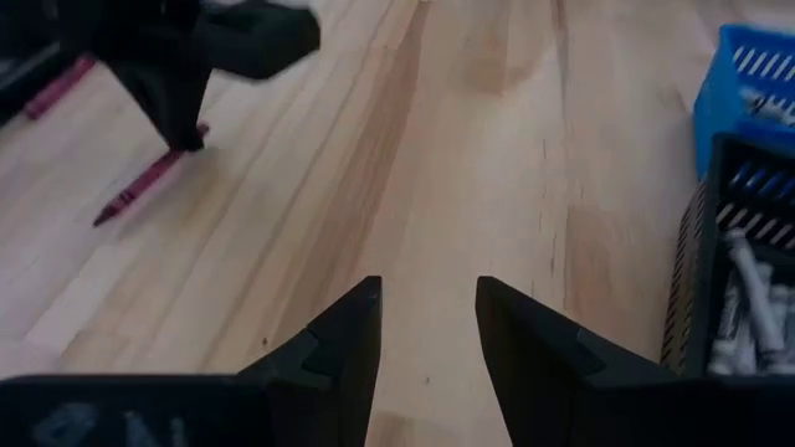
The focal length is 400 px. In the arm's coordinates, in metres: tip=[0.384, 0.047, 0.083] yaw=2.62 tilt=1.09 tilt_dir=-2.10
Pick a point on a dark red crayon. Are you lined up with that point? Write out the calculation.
Dark red crayon: at (133, 191)
Spot straight below the gripper: (422, 405)
Gap right in the image: about -0.168 m
Gap up in the image: about 0.117 m
Image right, in the arm's axes = (cos(yaw), sin(yaw)) = (cos(2.62), sin(2.62)) = (-0.867, 0.498)
Image up, in the arm's axes = (-sin(yaw), cos(yaw)) = (-0.498, -0.867)
Move = gap right * image right + gap up * image up = -0.168 * (-0.867, 0.498) + 0.117 * (-0.498, -0.867) = (0.087, -0.185) m
New position = tip + move = (0.384, 0.047) + (0.087, -0.185) = (0.471, -0.138) m
Length of the move = sqrt(0.087^2 + (-0.185)^2) = 0.204 m
Lined up (within 0.02 m)? 0.204 >= 0.02, so no
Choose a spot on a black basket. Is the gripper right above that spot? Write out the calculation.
Black basket: at (743, 198)
Spot straight below the gripper: (422, 405)
Gap right in the image: about 0.172 m
Gap up in the image: about 0.093 m
Image right, in the arm's axes = (cos(yaw), sin(yaw)) = (cos(2.62), sin(2.62)) = (-0.867, 0.498)
Image up, in the arm's axes = (-sin(yaw), cos(yaw)) = (-0.498, -0.867)
Move = gap right * image right + gap up * image up = 0.172 * (-0.867, 0.498) + 0.093 * (-0.498, -0.867) = (-0.195, 0.005) m
New position = tip + move = (0.384, 0.047) + (-0.195, 0.005) = (0.189, 0.052) m
Length of the move = sqrt((-0.195)^2 + 0.005^2) = 0.195 m
Lined up (within 0.02 m)? 0.195 >= 0.02, so no
